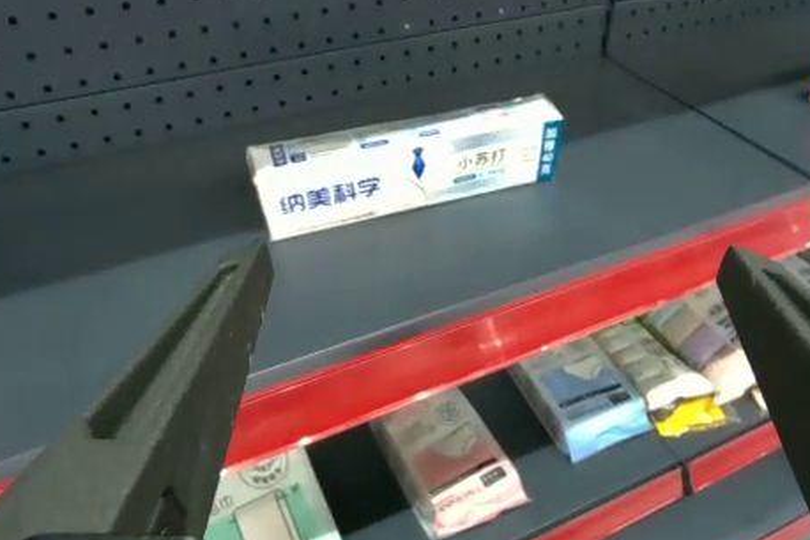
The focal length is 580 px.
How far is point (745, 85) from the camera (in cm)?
59.1
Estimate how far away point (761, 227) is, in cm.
43.2
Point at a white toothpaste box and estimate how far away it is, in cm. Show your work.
Pixel: (407, 160)
Edges: (259, 194), (558, 141)
Span in the image = sqrt((558 - 259)**2 + (194 - 141)**2) = 304 px
Real span ~ 22.2 cm
Distance from the camera = focal length * real span / span in the image = 580 * 22.2 / 304 = 42.4 cm
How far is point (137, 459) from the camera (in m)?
0.076
